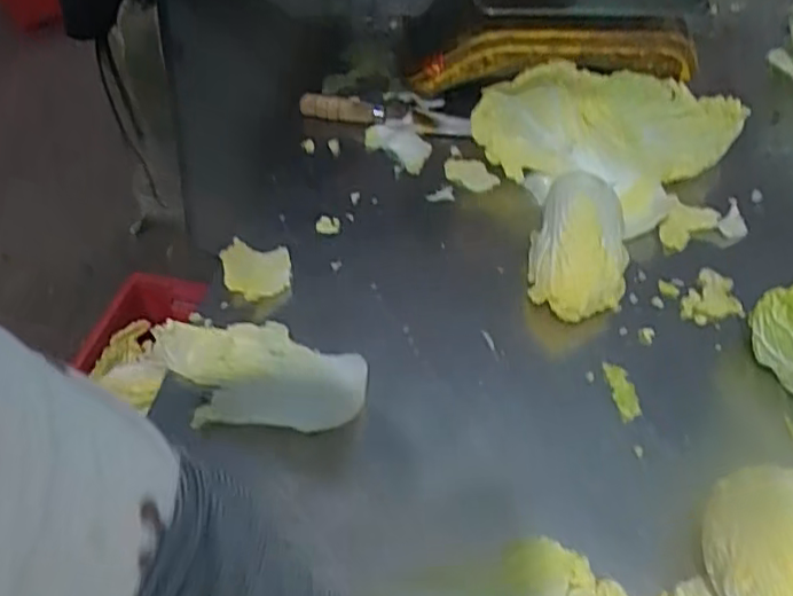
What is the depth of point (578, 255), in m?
0.635
